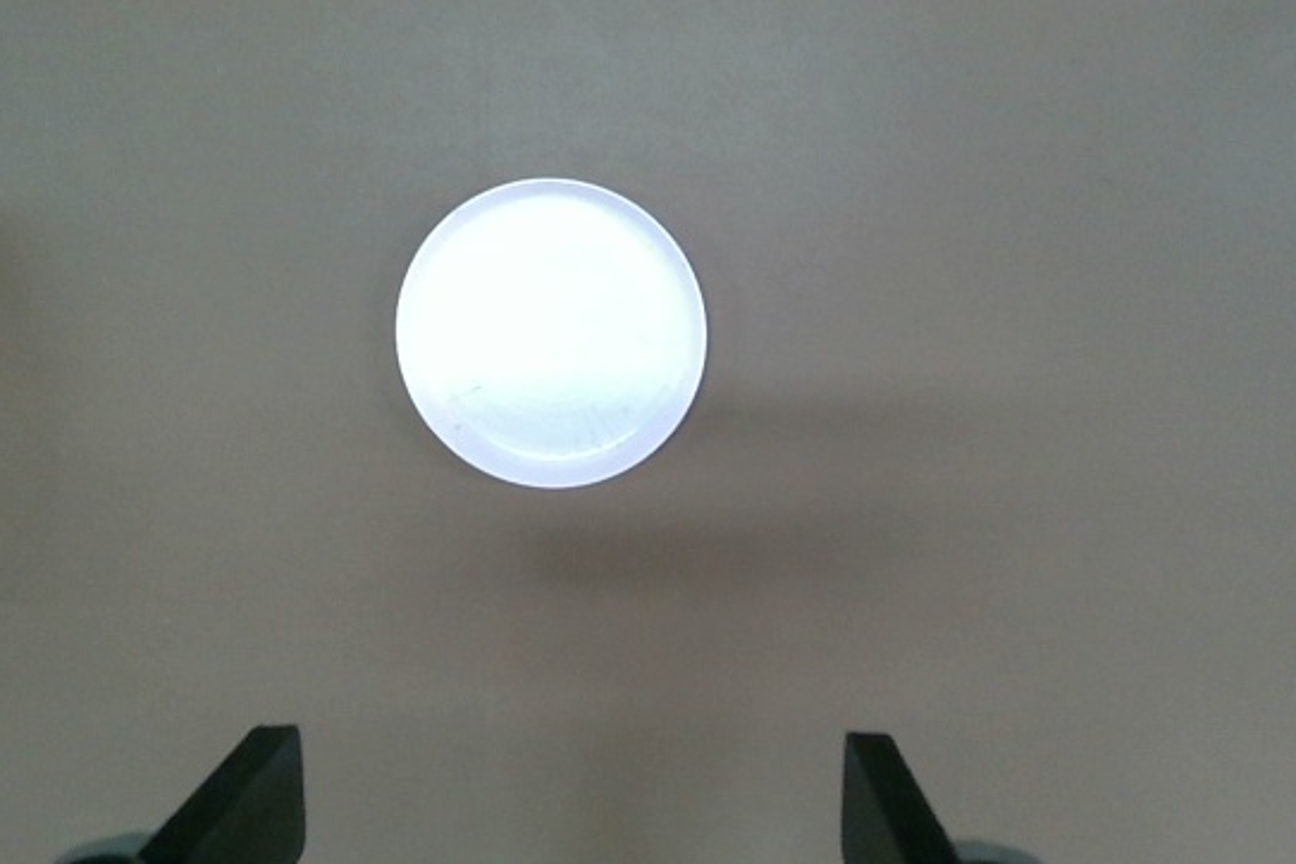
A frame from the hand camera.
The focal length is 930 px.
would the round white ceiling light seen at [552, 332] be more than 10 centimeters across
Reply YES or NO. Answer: YES.
